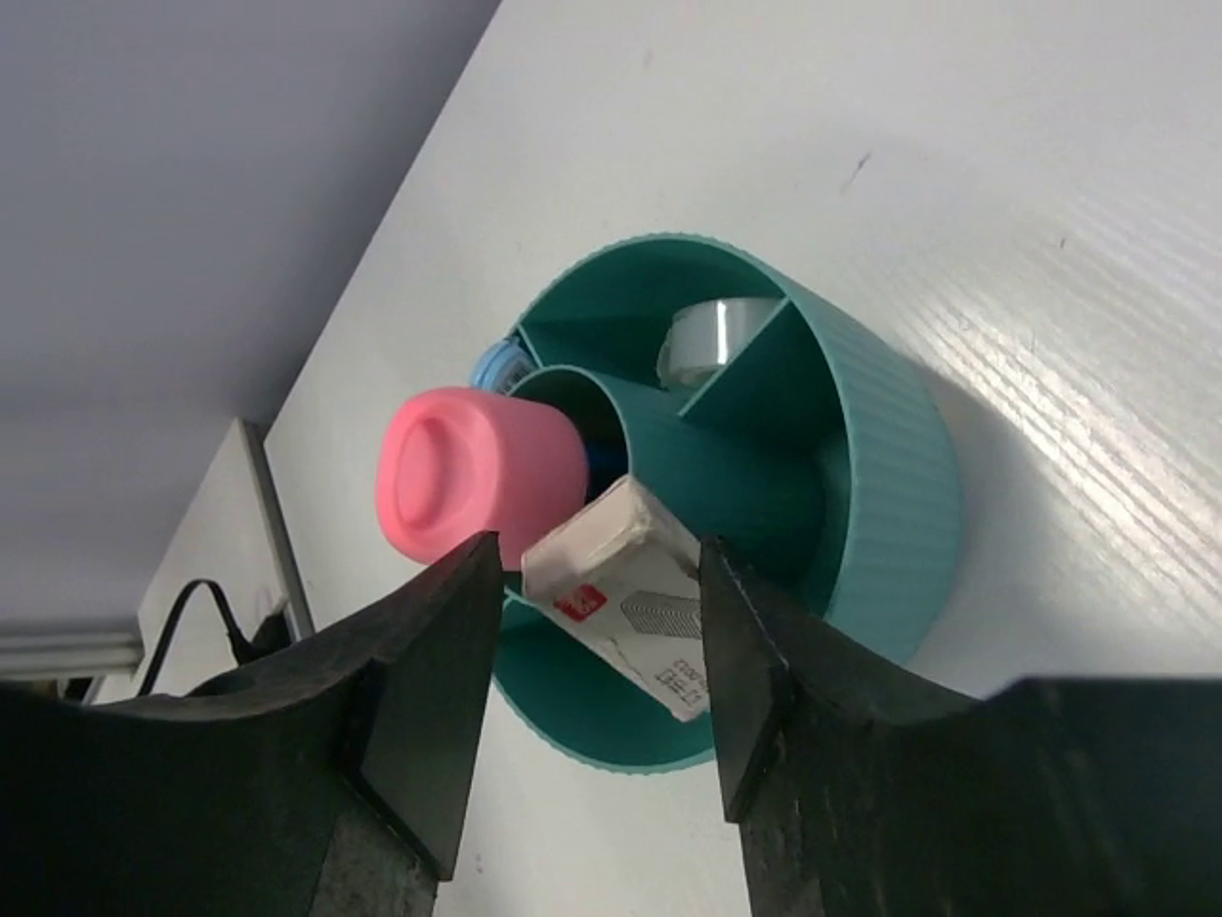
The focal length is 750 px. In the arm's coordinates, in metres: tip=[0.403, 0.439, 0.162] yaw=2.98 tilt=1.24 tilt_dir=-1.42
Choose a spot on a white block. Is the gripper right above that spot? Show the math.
White block: pixel (621, 593)
Where the gripper would land: (598, 549)
Gap right in the image ≈ 0.002 m
Gap up in the image ≈ -0.009 m
Image right, in the arm's axes = (cos(yaw), sin(yaw)) = (cos(2.98), sin(2.98)) = (-0.987, 0.161)
Image up, in the arm's axes = (-sin(yaw), cos(yaw)) = (-0.161, -0.987)
Move = gap right × image right + gap up × image up = 0.002 × (-0.987, 0.161) + (-0.009) × (-0.161, -0.987) = (-0.001, 0.009) m
New position = tip + move = (0.403, 0.439) + (-0.001, 0.009) = (0.402, 0.448) m
Length of the move = √((-0.001)² + 0.009²) = 0.009 m
Lined up (within 0.02 m)? 0.009 < 0.02, so yes
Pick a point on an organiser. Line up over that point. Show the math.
Organiser: pixel (890, 459)
Where the gripper would land: (598, 549)
Gap right in the image ≈ 0.037 m
Gap up in the image ≈ 0.022 m
Image right, in the arm's axes = (cos(yaw), sin(yaw)) = (cos(2.98), sin(2.98)) = (-0.987, 0.161)
Image up, in the arm's axes = (-sin(yaw), cos(yaw)) = (-0.161, -0.987)
Move = gap right × image right + gap up × image up = 0.037 × (-0.987, 0.161) + 0.022 × (-0.161, -0.987) = (-0.040, -0.016) m
New position = tip + move = (0.403, 0.439) + (-0.040, -0.016) = (0.363, 0.423) m
Length of the move = √((-0.040)² + (-0.016)²) = 0.043 m
Lined up before the move (within 0.02 m)? 0.043 ≥ 0.02, so no
